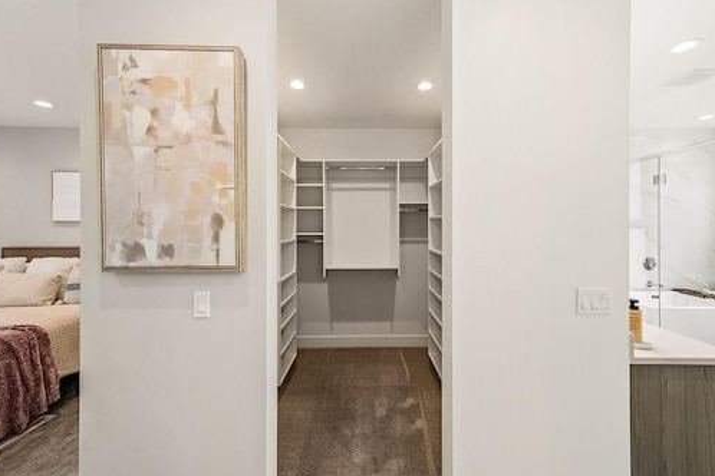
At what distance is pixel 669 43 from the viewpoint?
99.3 inches

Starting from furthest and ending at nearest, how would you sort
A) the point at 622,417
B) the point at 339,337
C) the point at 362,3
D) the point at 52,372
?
1. the point at 339,337
2. the point at 52,372
3. the point at 362,3
4. the point at 622,417

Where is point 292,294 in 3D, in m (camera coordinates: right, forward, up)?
(-0.67, 3.94, -0.60)

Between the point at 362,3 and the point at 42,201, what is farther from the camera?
the point at 42,201

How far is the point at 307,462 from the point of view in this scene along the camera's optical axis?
2.26 m

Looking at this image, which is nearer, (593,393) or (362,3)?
(593,393)

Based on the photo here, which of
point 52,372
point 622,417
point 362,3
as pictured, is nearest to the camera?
point 622,417

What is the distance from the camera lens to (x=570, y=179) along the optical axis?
5.19 ft

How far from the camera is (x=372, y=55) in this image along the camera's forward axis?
9.06 feet

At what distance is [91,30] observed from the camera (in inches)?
64.7

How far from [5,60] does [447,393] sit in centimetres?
385

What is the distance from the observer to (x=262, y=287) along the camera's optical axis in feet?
5.32

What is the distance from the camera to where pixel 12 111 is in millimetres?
4090

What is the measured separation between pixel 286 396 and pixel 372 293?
1.71m

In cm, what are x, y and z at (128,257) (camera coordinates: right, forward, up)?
(-92, 158, -8)

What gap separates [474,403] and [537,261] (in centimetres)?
66

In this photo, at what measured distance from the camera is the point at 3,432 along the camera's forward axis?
8.37 feet

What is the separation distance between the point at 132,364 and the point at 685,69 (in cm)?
408

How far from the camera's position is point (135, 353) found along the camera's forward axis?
160 centimetres

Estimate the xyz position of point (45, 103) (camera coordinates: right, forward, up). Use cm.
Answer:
(-301, 388, 128)

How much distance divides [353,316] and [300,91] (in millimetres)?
2541

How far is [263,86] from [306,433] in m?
2.21

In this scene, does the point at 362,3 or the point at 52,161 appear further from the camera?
the point at 52,161
